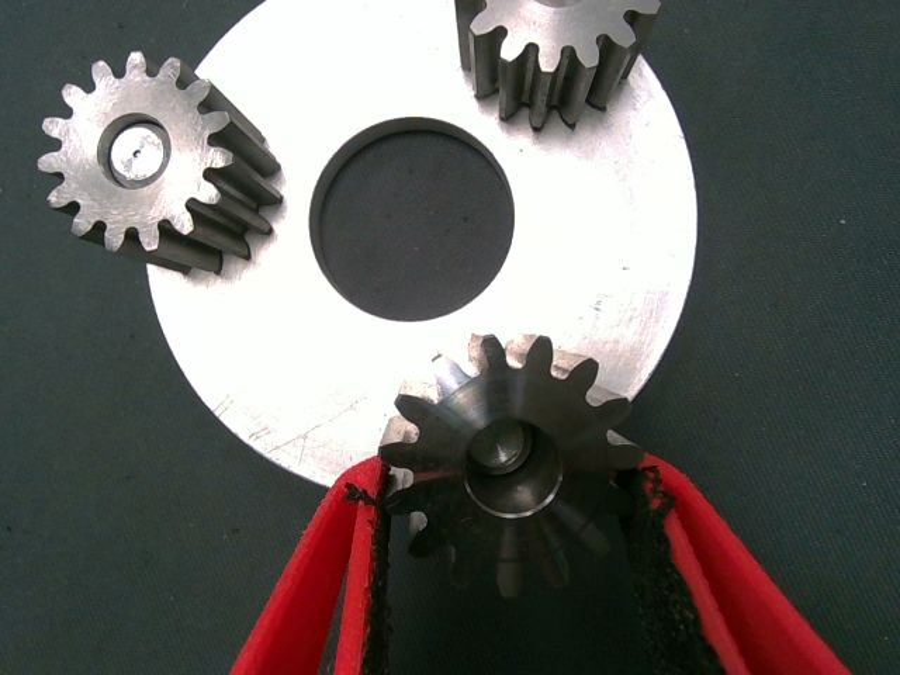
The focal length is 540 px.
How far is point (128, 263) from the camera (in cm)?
14.6
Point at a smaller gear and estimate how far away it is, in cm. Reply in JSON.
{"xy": [163, 168], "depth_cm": 11.2}
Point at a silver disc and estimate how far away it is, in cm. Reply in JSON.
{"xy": [298, 371], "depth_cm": 13.5}
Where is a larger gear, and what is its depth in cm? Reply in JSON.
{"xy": [508, 450], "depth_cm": 9.0}
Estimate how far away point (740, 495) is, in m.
0.135
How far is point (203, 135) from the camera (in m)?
0.112
